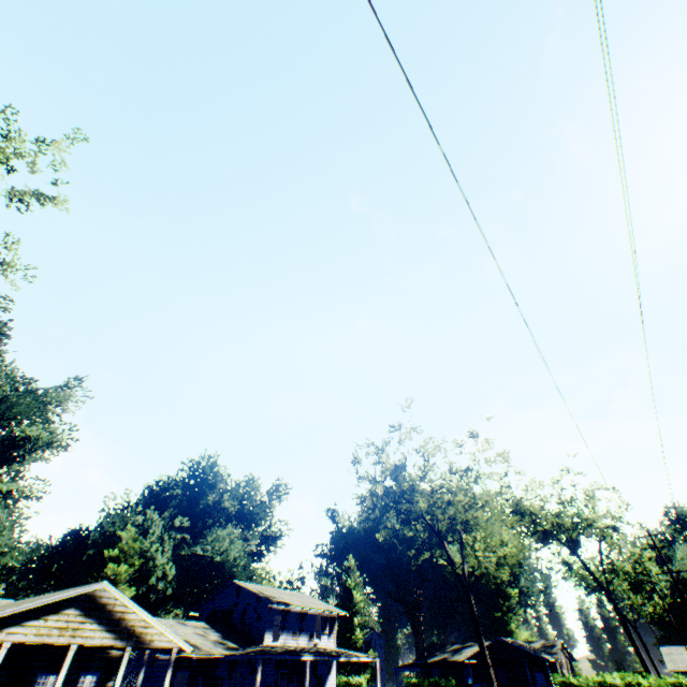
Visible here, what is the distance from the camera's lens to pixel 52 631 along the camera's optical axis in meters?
14.6

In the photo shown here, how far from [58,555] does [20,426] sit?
19.0 meters

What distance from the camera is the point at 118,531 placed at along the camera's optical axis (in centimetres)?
4216

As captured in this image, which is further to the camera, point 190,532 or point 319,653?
point 190,532

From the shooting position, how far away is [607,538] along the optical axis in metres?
46.9

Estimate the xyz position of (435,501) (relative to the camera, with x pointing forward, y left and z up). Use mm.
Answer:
(29531, -7890, -13612)

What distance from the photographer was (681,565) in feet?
212

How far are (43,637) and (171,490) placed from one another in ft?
150

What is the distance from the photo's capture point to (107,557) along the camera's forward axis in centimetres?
3728

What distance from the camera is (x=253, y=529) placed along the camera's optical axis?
161 ft

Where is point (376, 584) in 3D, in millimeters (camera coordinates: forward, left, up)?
(70875, -6755, -49723)

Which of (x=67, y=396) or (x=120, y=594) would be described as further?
(x=67, y=396)

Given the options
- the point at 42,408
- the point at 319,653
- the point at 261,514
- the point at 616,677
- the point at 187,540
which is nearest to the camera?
the point at 319,653

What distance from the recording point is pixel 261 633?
30.2 m

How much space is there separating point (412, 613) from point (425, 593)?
19.9ft

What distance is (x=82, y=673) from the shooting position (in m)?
18.3

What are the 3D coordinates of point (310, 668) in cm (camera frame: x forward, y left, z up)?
(3216, 306, -3040)

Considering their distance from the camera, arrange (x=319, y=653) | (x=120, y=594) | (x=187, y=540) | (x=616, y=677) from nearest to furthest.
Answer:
1. (x=120, y=594)
2. (x=319, y=653)
3. (x=616, y=677)
4. (x=187, y=540)

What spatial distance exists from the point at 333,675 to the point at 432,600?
4662cm

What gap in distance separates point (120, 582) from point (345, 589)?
126 ft

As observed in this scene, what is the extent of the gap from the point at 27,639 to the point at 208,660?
16670 mm

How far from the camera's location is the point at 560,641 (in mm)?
49719
